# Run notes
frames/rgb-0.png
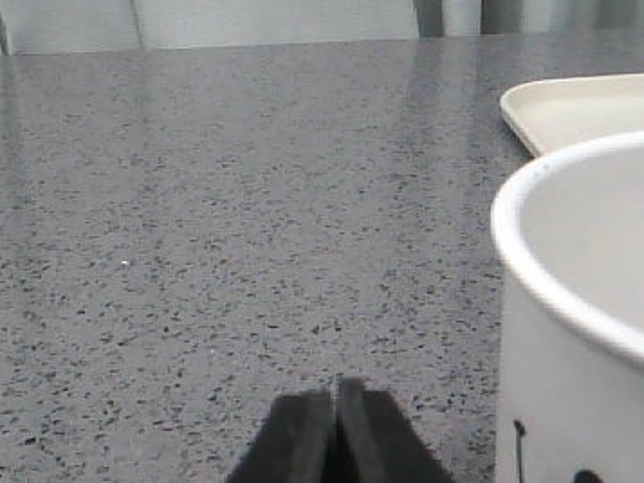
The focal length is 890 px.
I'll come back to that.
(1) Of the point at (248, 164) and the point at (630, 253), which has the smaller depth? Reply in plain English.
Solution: The point at (248, 164) and the point at (630, 253) differ in depth, and the closer of them is the point at (630, 253).
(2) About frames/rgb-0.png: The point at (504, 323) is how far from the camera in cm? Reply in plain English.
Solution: Seen from the camera, the point at (504, 323) lies at a depth of 14.3 cm.
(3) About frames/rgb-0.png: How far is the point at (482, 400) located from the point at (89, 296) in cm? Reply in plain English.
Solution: The 3D distance between the point at (482, 400) and the point at (89, 296) comes to 13.6 cm.
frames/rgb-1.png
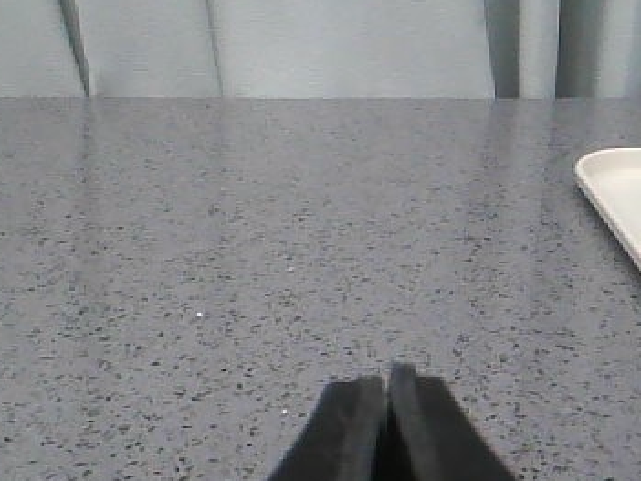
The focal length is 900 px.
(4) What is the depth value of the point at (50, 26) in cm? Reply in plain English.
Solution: The camera sees the point at (50, 26) at a depth of 58.5 cm.
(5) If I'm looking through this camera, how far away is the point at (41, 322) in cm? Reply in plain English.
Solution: Seen from the camera, the point at (41, 322) lies at a depth of 32.5 cm.
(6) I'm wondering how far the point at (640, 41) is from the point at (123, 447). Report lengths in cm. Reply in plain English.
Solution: As the crow flies, the point at (123, 447) to the point at (640, 41) is 46.2 cm.
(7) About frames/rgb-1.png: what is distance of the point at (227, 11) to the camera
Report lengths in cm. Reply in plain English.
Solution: The estimated depth of the point at (227, 11) from the camera is 58.1 cm.
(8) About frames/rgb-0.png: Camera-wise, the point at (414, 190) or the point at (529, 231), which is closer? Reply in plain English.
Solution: Of the point at (414, 190) and the point at (529, 231), the camera is closer to the point at (529, 231).
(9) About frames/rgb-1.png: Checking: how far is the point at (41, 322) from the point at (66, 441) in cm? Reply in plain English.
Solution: The segment joining the point at (41, 322) and the point at (66, 441) has a length of 7.5 cm.
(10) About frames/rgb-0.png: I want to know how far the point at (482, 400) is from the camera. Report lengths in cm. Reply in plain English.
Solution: The point at (482, 400) has a depth from the camera of 24.0 cm.
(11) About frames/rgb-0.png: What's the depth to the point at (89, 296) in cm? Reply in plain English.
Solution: The point at (89, 296) is at a depth of 29.7 cm.
